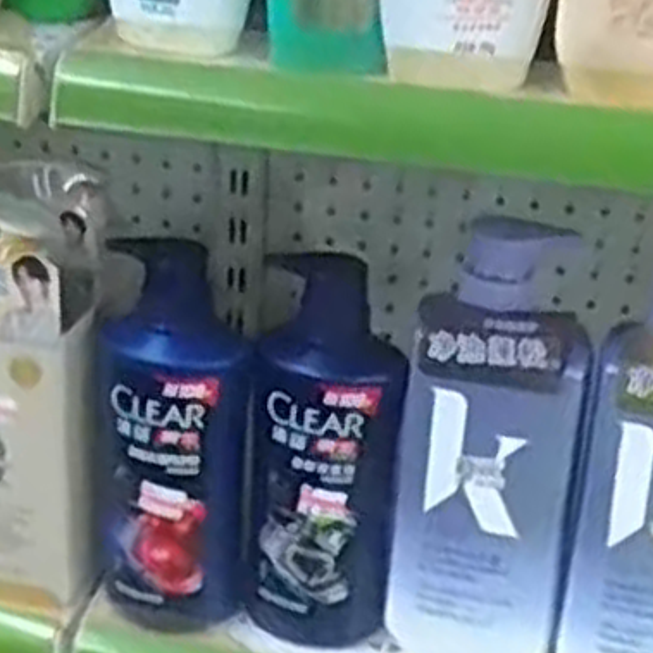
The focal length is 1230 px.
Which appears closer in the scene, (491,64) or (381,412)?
(491,64)

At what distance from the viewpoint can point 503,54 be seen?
1.639 feet

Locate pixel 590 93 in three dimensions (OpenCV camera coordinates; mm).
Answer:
(109, -96, 500)

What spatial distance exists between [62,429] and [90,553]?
78mm

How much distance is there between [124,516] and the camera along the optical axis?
0.649 meters

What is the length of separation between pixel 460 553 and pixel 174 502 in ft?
0.487

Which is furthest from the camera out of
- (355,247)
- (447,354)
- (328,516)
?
(355,247)

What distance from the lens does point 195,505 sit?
0.644 m

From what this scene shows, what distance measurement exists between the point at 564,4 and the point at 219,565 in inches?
13.90

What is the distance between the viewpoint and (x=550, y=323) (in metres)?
0.560

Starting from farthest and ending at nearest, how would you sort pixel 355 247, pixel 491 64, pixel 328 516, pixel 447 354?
pixel 355 247 > pixel 328 516 > pixel 447 354 > pixel 491 64

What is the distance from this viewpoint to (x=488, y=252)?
56.3cm

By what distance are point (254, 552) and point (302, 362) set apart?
11.5 centimetres

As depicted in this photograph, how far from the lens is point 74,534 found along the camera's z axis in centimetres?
67.8

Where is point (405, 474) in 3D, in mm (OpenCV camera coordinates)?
(39, 73, 615)

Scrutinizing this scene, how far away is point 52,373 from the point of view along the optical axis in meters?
0.627

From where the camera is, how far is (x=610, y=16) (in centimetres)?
47.1

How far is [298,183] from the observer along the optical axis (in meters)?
0.911

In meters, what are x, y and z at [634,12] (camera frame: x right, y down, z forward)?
(0.120, -0.122, 0.469)

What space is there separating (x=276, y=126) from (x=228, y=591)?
28.6cm

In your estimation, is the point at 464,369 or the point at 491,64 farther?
the point at 464,369

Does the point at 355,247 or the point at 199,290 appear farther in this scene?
the point at 355,247

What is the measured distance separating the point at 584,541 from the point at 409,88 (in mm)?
243
